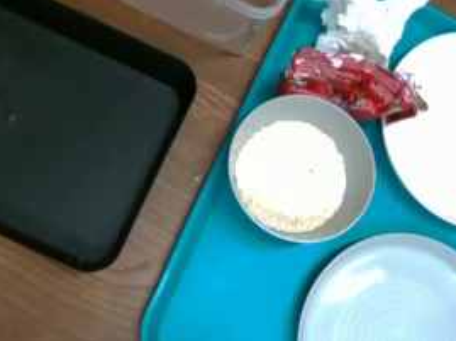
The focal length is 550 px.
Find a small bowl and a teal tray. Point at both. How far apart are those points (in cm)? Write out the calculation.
Small bowl: at (304, 109), depth ≈ 45.9 cm
Teal tray: at (224, 307), depth ≈ 45.5 cm
Offset across the image ≈ 17.7 cm
Depth offset = 45.9 - 45.5 = 0.4 cm
Straight-line distance = √(offset across the image² + depth offset²) = √(17.7² + 0.4²) = 17.7 cm
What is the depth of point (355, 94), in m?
0.439
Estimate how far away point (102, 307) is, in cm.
44.4
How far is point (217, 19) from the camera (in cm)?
43.4
